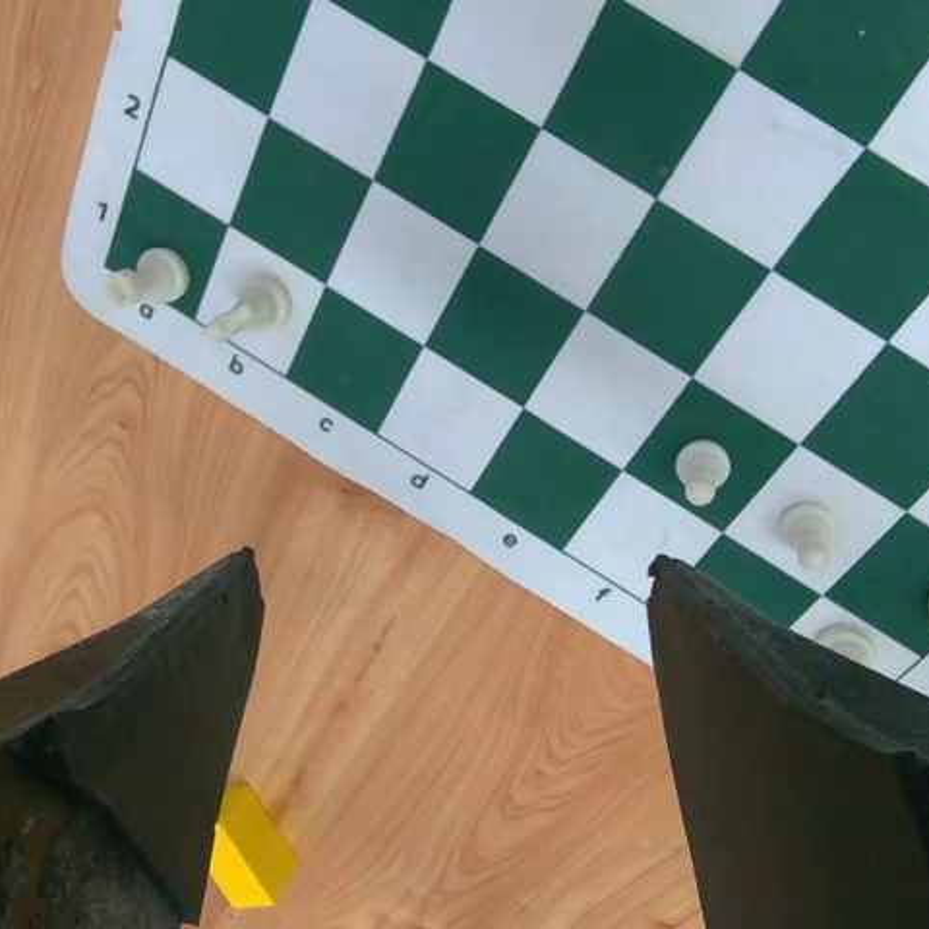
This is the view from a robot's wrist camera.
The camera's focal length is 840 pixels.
**Forward gap along the approach axis between gripper tips and the yellow brick at 256,862?**
roughly 2 centimetres

**I'm aiming for the yellow brick at 256,862: left or right from here?**
left

